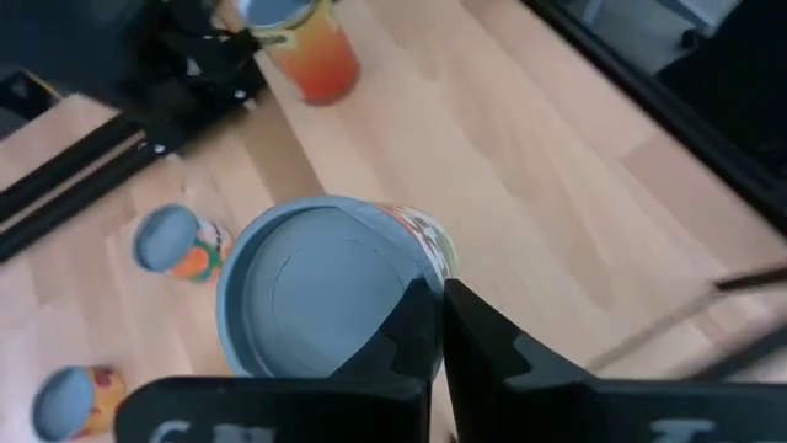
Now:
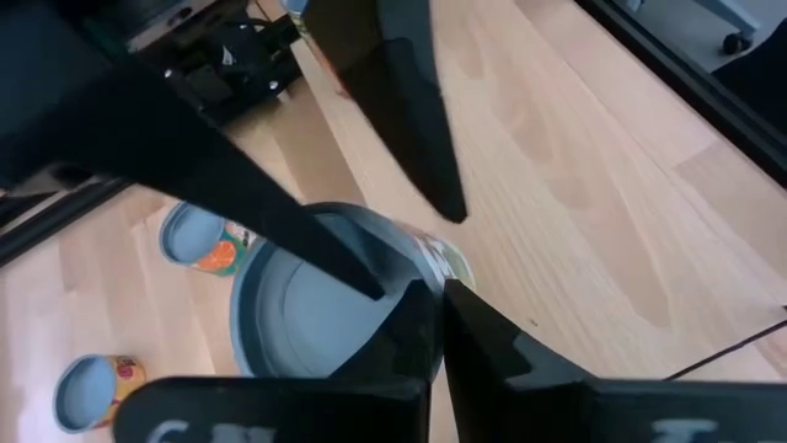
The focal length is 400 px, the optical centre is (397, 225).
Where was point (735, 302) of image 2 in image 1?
[671, 279]
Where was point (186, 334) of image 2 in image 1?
[163, 340]
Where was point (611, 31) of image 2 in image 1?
[560, 32]
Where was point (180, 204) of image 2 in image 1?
[152, 212]
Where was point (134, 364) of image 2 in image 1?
[112, 374]
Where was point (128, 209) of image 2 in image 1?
[99, 221]
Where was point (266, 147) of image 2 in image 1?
[235, 154]
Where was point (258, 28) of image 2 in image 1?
[223, 39]
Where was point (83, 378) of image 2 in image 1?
[60, 389]
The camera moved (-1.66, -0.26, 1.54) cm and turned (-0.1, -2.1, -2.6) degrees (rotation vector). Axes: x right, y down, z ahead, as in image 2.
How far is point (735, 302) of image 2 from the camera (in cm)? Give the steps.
In image 1: (671, 279)
Lens distortion: small
Corrected for the turn = (671, 279) rotated by (0.1, 2.1, 2.6) degrees = (690, 293)
Disparity in x = 690 - 735 = -45 px
Pixels from centre = 690 - 397 = 293 px
Depth = (focal length * move right - pixels from centre * move ahead) / disparity = (400 * (-1.66) - 293 * 1.54) / (-45) = (-664 - 451.22) / (-45) = -1115.22 / (-45) = 24.8 cm
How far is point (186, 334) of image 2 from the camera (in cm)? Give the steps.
In image 1: (163, 340)
Lens distortion: small
Corrected for the turn = (163, 340) rotated by (0.1, 2.1, 2.6) degrees = (178, 327)
Disparity in x = 178 - 186 = -8 px, too small to triangulate
Depth by eye ≈ 37.2 cm
